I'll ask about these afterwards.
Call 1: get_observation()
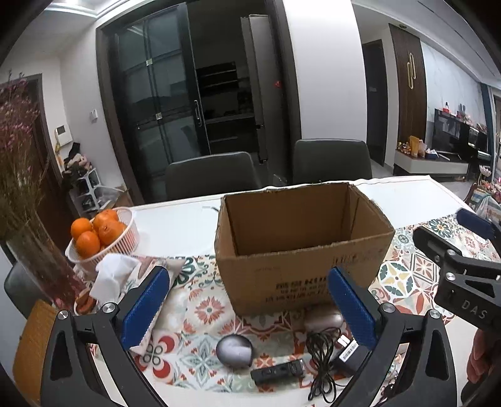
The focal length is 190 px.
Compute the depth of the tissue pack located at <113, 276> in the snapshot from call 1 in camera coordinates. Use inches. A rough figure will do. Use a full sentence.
From the lens, the tissue pack located at <113, 276> in the snapshot from call 1 is about 10 in away.
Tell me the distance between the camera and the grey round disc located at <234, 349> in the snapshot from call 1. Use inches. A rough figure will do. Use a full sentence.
The grey round disc located at <234, 349> in the snapshot from call 1 lies at roughly 9 in from the camera.
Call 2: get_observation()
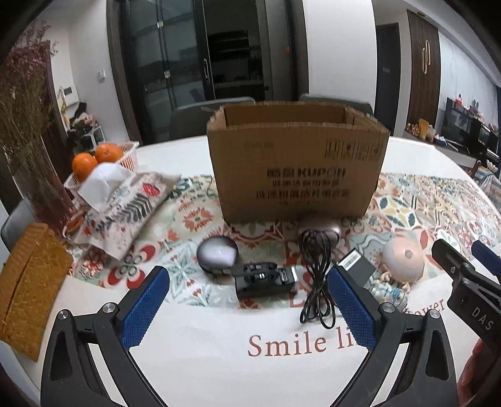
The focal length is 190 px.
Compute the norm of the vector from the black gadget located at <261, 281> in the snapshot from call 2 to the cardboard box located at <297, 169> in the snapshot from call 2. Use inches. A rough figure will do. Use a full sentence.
The black gadget located at <261, 281> in the snapshot from call 2 and the cardboard box located at <297, 169> in the snapshot from call 2 sit about 5 in from each other.
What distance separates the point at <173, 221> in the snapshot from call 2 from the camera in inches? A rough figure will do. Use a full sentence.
The point at <173, 221> in the snapshot from call 2 sits 12 in from the camera.
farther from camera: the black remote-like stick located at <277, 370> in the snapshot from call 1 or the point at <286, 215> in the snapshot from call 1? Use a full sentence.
Of the black remote-like stick located at <277, 370> in the snapshot from call 1 and the point at <286, 215> in the snapshot from call 1, the more remote from the camera is the point at <286, 215> in the snapshot from call 1.
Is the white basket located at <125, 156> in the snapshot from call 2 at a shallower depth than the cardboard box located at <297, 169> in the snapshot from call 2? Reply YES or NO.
NO.
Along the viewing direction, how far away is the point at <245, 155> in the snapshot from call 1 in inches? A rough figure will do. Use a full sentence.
The point at <245, 155> in the snapshot from call 1 is at a depth of 27 in.
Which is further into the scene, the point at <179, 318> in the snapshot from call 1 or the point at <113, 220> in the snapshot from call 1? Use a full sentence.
Of the point at <179, 318> in the snapshot from call 1 and the point at <113, 220> in the snapshot from call 1, the one farther from the camera is the point at <113, 220> in the snapshot from call 1.
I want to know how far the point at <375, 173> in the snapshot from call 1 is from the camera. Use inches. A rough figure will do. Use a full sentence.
The z-distance from the camera to the point at <375, 173> in the snapshot from call 1 is 90 in.
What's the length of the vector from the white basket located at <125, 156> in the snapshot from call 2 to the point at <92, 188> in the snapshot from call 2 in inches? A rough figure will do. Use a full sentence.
As the crow flies, the white basket located at <125, 156> in the snapshot from call 2 to the point at <92, 188> in the snapshot from call 2 is 8 in.
